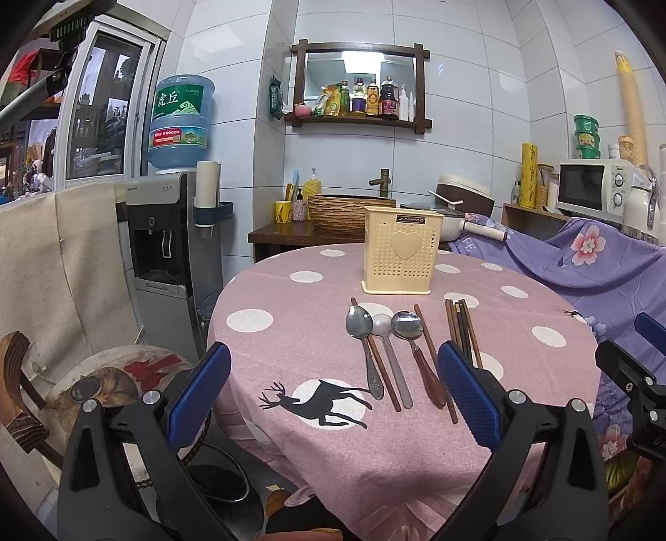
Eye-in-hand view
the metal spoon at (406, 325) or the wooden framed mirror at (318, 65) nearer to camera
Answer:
The metal spoon.
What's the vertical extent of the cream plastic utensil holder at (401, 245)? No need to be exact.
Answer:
About 15 centimetres.
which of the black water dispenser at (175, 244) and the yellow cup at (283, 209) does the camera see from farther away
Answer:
The yellow cup.
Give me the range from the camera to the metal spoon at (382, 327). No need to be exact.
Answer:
About 34 centimetres.
